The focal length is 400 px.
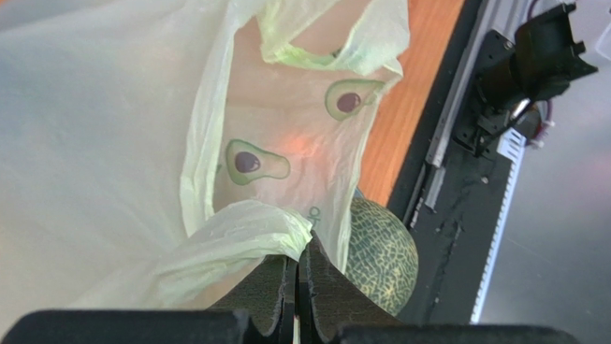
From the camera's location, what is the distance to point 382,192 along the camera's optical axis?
48.2 cm

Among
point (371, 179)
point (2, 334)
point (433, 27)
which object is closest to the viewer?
point (2, 334)

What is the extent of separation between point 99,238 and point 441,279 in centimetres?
37.1

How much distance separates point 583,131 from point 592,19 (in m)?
0.27

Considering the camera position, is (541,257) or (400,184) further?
(541,257)

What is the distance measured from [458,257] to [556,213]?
193 mm

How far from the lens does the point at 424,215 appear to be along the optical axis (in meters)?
0.49

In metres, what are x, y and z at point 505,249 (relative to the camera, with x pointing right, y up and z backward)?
(0.261, -0.101, -0.523)

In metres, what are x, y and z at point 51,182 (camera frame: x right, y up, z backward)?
(-0.212, -0.009, -0.333)

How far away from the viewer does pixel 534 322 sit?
0.51 metres

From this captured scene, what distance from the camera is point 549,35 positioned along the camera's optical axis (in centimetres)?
45.0

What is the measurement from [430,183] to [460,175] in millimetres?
49

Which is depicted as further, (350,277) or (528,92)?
(528,92)

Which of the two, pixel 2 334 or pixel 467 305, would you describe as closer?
pixel 2 334

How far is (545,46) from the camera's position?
452 millimetres

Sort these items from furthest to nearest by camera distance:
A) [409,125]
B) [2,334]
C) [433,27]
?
[433,27] > [409,125] > [2,334]

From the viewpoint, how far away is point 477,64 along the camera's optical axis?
577mm

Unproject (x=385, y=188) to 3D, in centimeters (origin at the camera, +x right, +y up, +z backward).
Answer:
(9.5, -2.0, -48.5)

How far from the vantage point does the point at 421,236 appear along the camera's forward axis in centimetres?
48.4

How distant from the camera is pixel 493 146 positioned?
1.817 feet

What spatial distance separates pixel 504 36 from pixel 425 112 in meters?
0.20

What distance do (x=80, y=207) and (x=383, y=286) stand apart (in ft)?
0.85

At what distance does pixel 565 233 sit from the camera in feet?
1.87
